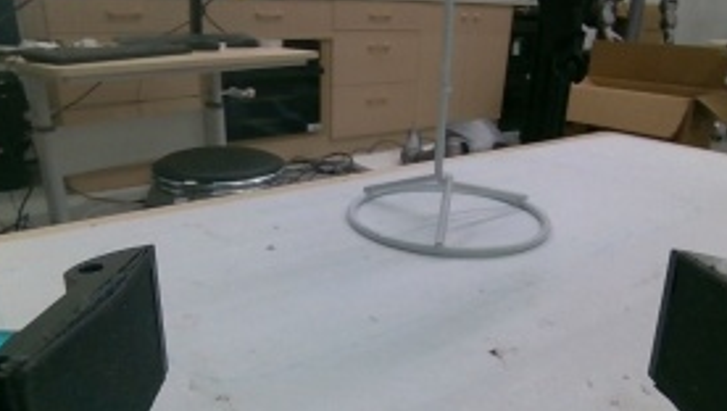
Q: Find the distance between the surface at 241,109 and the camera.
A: Around 274.9 cm
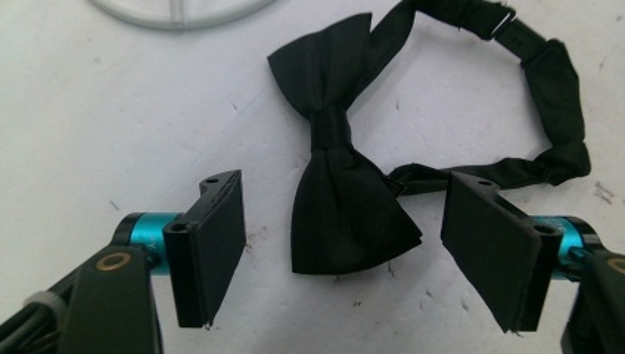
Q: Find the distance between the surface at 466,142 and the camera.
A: Around 13.4 cm
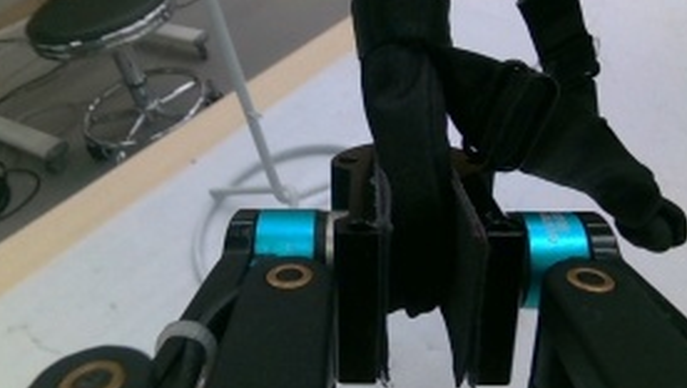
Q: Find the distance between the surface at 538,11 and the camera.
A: Around 10.3 cm
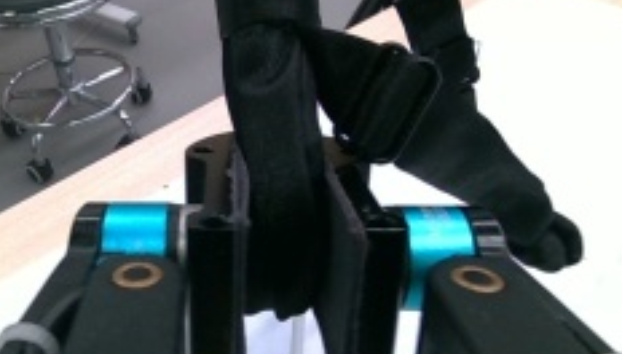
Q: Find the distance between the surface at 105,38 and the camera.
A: Around 173.9 cm
